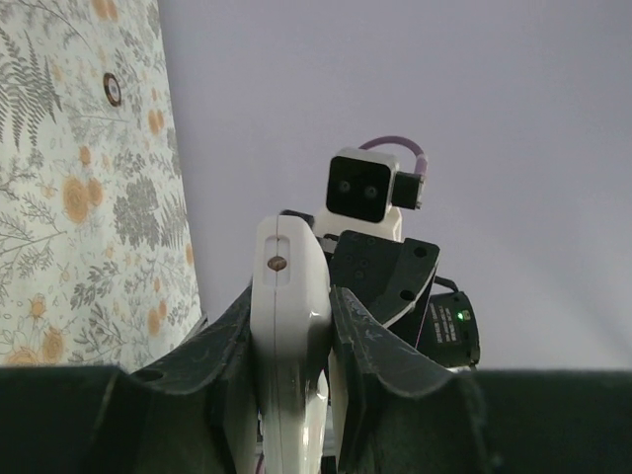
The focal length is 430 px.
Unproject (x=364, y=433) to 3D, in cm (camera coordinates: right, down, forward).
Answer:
(0.8, 3.3, 7.1)

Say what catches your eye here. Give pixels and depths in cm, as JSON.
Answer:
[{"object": "remote control", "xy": [284, 261], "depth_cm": 11.5}]

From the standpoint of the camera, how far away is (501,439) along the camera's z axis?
0.032m

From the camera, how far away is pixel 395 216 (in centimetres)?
28.3

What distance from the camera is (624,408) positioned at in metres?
0.033

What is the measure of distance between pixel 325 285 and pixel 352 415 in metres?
0.041

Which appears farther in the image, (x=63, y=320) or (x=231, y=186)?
(x=231, y=186)

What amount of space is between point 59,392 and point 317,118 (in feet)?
2.600

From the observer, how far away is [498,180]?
807mm

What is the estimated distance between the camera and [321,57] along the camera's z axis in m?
0.776

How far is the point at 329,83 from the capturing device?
78.2cm

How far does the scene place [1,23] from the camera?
0.327 metres

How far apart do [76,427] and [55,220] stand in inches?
15.85

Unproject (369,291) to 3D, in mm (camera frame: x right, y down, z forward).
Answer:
(31, 31, 245)

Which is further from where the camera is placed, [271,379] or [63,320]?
[63,320]

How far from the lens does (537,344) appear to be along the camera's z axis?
85.3cm

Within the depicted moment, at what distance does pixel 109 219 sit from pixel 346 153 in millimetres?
319

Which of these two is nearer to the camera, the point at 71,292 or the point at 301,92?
the point at 71,292
